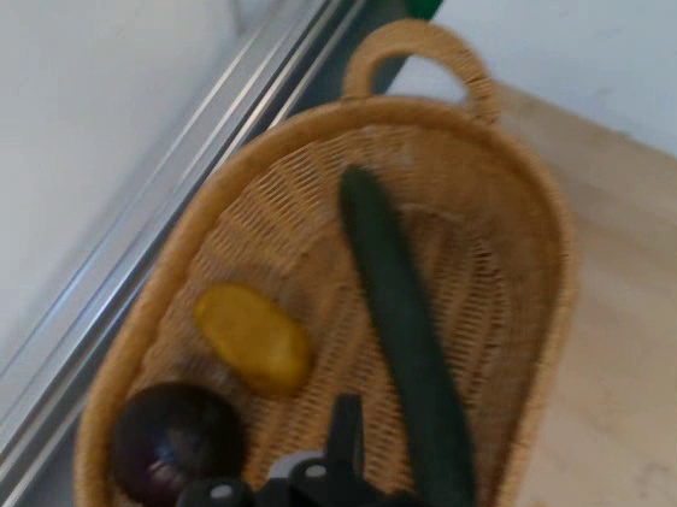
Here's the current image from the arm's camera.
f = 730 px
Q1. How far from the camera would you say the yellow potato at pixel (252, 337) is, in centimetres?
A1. 45.5

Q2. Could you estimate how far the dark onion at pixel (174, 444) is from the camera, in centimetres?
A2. 42.1

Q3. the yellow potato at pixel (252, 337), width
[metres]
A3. 0.048

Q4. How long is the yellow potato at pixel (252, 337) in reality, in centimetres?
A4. 8.9

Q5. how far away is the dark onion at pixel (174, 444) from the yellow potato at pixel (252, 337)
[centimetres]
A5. 7.8

